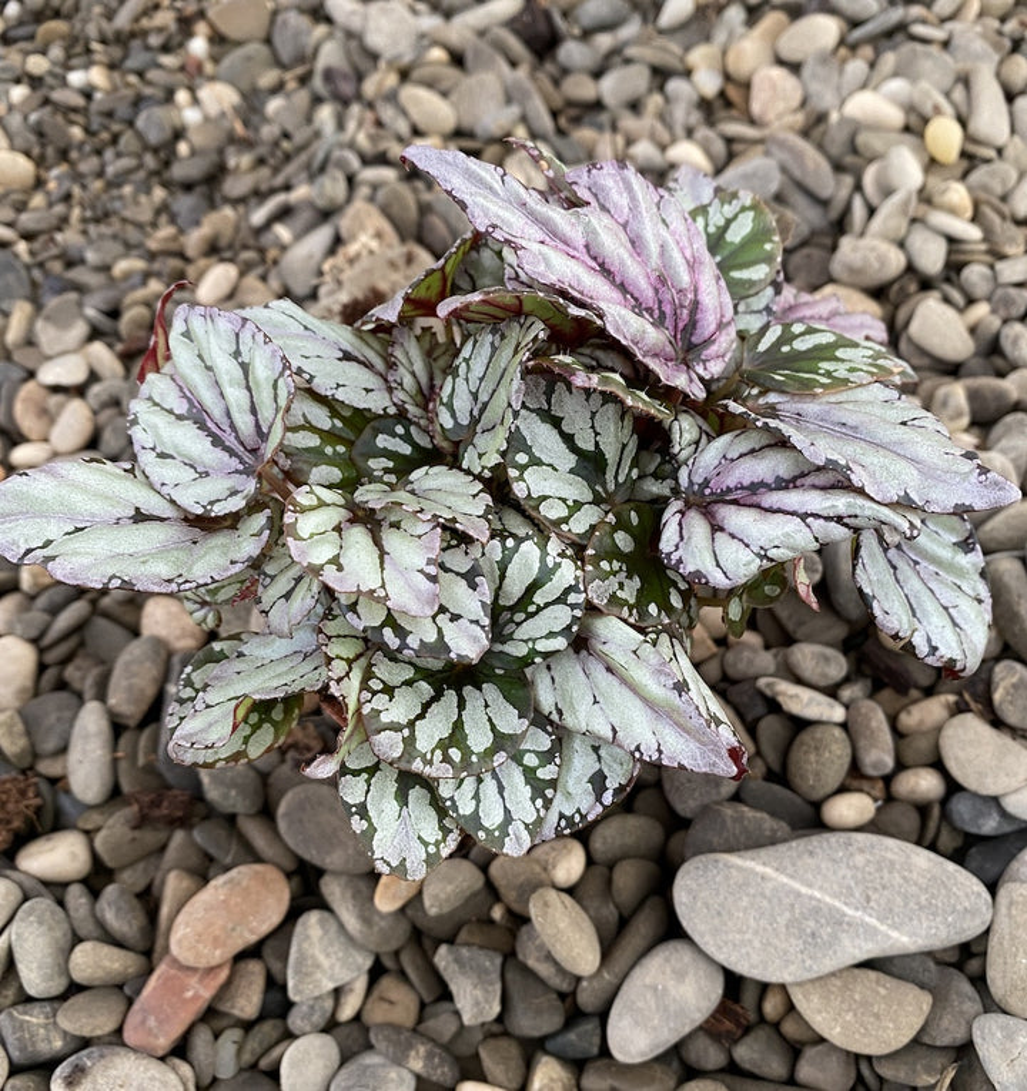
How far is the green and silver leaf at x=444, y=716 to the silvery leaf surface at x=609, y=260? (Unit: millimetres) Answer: It's about 159 millimetres.
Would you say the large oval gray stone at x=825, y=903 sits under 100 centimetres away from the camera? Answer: Yep.
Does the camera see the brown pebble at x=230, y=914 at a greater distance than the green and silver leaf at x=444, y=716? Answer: Yep.
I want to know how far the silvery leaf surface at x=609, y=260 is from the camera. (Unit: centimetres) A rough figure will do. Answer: It's 50 centimetres away.
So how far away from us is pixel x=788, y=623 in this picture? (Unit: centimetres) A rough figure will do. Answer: Depth: 63 centimetres.
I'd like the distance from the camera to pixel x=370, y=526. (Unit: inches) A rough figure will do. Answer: About 19 inches.
